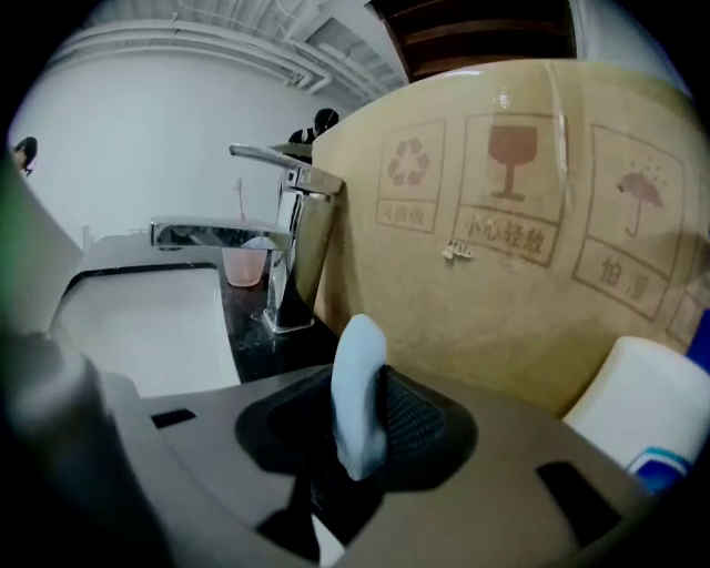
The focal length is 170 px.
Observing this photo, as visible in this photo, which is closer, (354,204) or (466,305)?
(466,305)

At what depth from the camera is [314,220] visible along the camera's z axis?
0.473 feet

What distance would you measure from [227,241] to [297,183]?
7.3cm

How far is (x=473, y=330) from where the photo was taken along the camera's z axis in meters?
0.08

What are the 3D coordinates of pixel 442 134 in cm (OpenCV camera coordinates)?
(4.7, -8.3, 7.0)

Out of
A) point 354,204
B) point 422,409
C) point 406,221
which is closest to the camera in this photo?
point 422,409

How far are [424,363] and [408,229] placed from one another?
9.7cm

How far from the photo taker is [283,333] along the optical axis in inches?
6.95

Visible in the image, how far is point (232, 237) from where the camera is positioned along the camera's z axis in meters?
0.10

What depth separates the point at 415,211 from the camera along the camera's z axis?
98 millimetres

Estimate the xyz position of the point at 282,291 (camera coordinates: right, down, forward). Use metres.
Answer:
(-0.074, 0.009, 0.157)

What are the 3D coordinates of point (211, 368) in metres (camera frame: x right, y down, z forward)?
(-0.134, 0.079, 0.114)

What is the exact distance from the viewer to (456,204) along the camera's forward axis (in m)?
0.08

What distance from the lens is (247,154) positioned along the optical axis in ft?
0.34

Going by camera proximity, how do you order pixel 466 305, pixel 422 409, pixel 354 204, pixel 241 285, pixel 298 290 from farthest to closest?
1. pixel 241 285
2. pixel 298 290
3. pixel 354 204
4. pixel 466 305
5. pixel 422 409

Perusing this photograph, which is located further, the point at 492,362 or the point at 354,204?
the point at 354,204

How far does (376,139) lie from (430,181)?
0.206ft

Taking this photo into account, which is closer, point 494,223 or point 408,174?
point 494,223

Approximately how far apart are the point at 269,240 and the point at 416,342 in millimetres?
140

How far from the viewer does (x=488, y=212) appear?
0.213 feet

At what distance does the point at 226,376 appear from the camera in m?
0.12

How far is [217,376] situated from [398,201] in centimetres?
20.5

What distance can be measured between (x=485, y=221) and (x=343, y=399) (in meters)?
0.12
